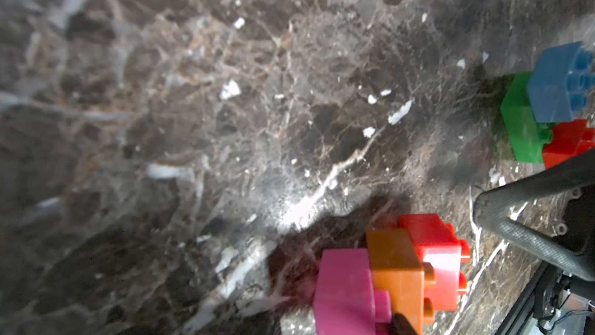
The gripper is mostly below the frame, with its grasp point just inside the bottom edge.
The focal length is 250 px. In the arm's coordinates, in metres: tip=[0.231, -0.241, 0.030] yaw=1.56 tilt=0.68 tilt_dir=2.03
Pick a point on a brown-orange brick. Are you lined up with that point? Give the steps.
Brown-orange brick: pixel (395, 268)
Spot straight below the gripper: (330, 324)
Gap right in the picture ≈ 0.019 m
Gap up in the picture ≈ 0.022 m
Picture right, in the arm's axes = (cos(yaw), sin(yaw)) = (cos(1.56), sin(1.56)) = (0.011, 1.000)
Picture up, in the arm's axes = (-sin(yaw), cos(yaw)) = (-1.000, 0.011)
Move = gap right × picture right + gap up × picture up = 0.019 × (0.011, 1.000) + 0.022 × (-1.000, 0.011) = (-0.022, 0.019) m
New position = tip + move = (0.231, -0.241) + (-0.022, 0.019) = (0.209, -0.222) m
Length of the move = √((-0.022)² + 0.019²) = 0.029 m
Lined up (within 0.02 m)? 0.029 ≥ 0.02, so no
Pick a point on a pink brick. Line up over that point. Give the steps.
Pink brick: pixel (345, 314)
Spot straight below the gripper: (330, 324)
Gap right in the picture ≈ -0.004 m
Gap up in the picture ≈ 0.014 m
Picture right, in the arm's axes = (cos(yaw), sin(yaw)) = (cos(1.56), sin(1.56)) = (0.011, 1.000)
Picture up, in the arm's axes = (-sin(yaw), cos(yaw)) = (-1.000, 0.011)
Move = gap right × picture right + gap up × picture up = -0.004 × (0.011, 1.000) + 0.014 × (-1.000, 0.011) = (-0.014, -0.004) m
New position = tip + move = (0.231, -0.241) + (-0.014, -0.004) = (0.217, -0.245) m
Length of the move = √((-0.014)² + (-0.004)²) = 0.015 m
Lined up before moving (within 0.02 m)? 0.015 < 0.02, so yes
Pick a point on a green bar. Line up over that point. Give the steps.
Green bar: pixel (519, 130)
Spot straight below the gripper: (330, 324)
Gap right in the picture ≈ 0.181 m
Gap up in the picture ≈ 0.071 m
Picture right, in the arm's axes = (cos(yaw), sin(yaw)) = (cos(1.56), sin(1.56)) = (0.011, 1.000)
Picture up, in the arm's axes = (-sin(yaw), cos(yaw)) = (-1.000, 0.011)
Move = gap right × picture right + gap up × picture up = 0.181 × (0.011, 1.000) + 0.071 × (-1.000, 0.011) = (-0.069, 0.182) m
New position = tip + move = (0.231, -0.241) + (-0.069, 0.182) = (0.162, -0.059) m
Length of the move = √((-0.069)² + 0.182²) = 0.195 m
Lined up before moving (within 0.02 m)? 0.195 ≥ 0.02, so no
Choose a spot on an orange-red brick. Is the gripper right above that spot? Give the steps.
Orange-red brick: pixel (435, 252)
Spot straight below the gripper: (330, 324)
Gap right in the picture ≈ 0.045 m
Gap up in the picture ≈ 0.021 m
Picture right, in the arm's axes = (cos(yaw), sin(yaw)) = (cos(1.56), sin(1.56)) = (0.011, 1.000)
Picture up, in the arm's axes = (-sin(yaw), cos(yaw)) = (-1.000, 0.011)
Move = gap right × picture right + gap up × picture up = 0.045 × (0.011, 1.000) + 0.021 × (-1.000, 0.011) = (-0.021, 0.045) m
New position = tip + move = (0.231, -0.241) + (-0.021, 0.045) = (0.210, -0.196) m
Length of the move = √((-0.021)² + 0.045²) = 0.050 m
Lined up (within 0.02 m)? 0.050 ≥ 0.02, so no
